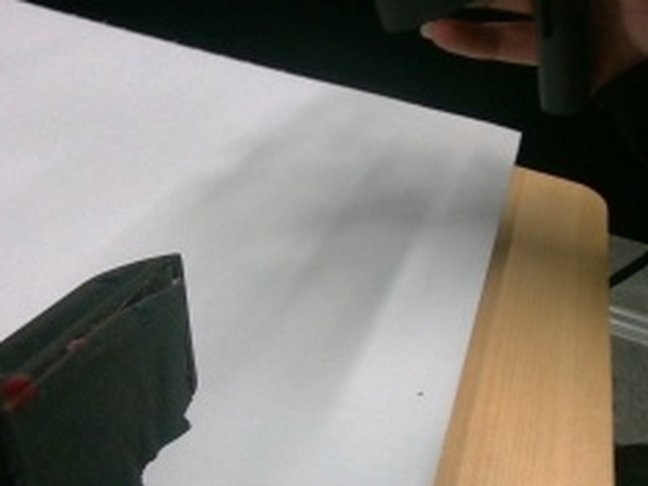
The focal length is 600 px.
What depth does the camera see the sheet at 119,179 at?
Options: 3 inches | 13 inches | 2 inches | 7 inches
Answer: 13 inches
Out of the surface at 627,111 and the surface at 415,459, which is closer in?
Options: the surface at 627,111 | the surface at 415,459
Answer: the surface at 415,459
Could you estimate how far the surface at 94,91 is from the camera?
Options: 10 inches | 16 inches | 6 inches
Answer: 16 inches
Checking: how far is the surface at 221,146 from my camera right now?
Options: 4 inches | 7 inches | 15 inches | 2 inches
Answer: 15 inches
